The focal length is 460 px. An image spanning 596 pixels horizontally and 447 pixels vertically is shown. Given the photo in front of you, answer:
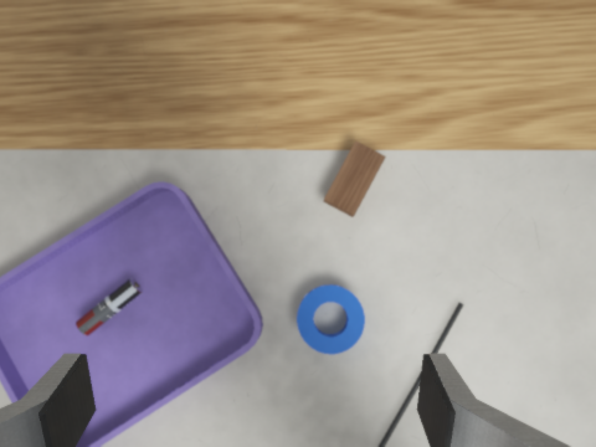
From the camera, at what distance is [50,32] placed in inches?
19.02

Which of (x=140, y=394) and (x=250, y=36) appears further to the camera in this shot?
(x=250, y=36)

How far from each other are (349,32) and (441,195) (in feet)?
0.63

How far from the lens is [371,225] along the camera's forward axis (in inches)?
17.84

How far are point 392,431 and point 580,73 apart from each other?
1.310 feet

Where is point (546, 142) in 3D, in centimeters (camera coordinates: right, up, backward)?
(24.9, 8.1, -45.8)

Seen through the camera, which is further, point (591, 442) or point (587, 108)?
point (587, 108)

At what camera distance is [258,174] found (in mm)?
461

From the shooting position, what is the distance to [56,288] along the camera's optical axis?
452 millimetres

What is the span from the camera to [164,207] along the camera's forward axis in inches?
18.01

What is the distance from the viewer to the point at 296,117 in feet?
1.53

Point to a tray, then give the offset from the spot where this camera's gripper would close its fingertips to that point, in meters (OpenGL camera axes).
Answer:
(143, 337), offset (-0.138, -0.063, -0.308)

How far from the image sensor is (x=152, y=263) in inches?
17.80

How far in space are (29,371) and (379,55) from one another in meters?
0.47

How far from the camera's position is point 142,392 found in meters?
0.44

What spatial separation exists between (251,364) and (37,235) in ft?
0.82

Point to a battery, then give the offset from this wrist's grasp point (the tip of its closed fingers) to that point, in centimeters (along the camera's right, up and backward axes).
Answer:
(108, 307), offset (-16.5, -3.1, -29.3)

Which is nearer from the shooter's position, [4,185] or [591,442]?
[591,442]

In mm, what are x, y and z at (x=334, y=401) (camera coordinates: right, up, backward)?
(35, -170, -437)

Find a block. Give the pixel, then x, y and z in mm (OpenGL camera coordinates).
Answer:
[354, 179], at (54, 42, -438)
